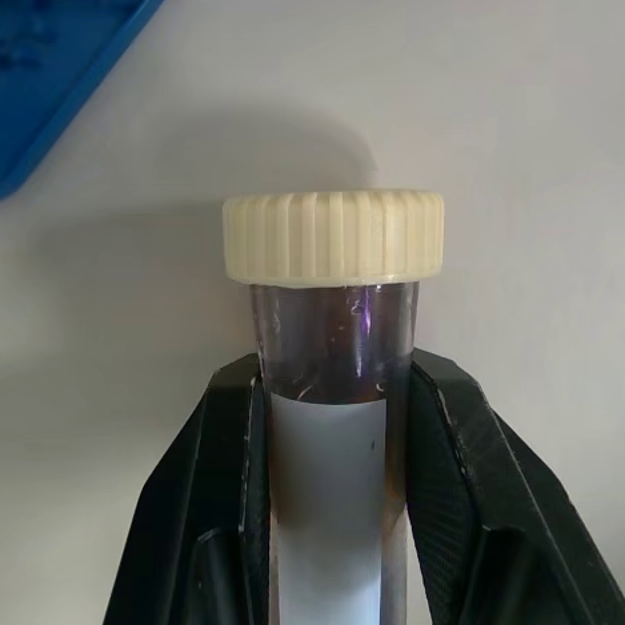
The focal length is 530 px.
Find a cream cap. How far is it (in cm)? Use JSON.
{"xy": [332, 239], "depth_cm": 7.2}
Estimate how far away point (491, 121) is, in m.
0.095
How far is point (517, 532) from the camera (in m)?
0.059
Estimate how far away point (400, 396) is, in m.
0.082
